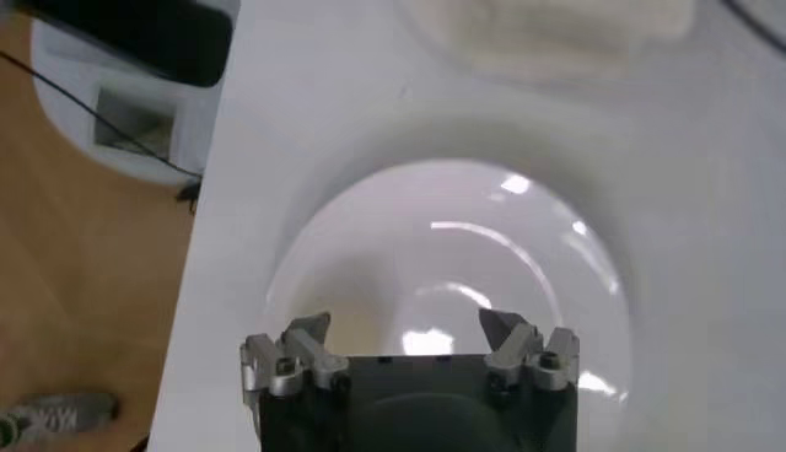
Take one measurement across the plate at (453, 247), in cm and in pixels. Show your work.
Physical size ≈ 28.9 cm
Edges: (308, 224), (627, 334)
Size in pixels = sqrt((627 - 308)^2 + (334 - 224)^2) = 337 px
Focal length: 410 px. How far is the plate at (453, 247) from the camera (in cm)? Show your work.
Depth = focal length * physical size / size in pixels = 410 * 28.9 / 337 = 35.2 cm
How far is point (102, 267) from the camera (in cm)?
110.4
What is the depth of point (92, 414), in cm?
105.0
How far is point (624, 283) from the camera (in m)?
0.370
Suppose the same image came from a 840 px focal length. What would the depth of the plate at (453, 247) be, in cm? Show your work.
Depth = focal length * physical size / size in pixels = 840 * 28.9 / 337 = 72.0 cm
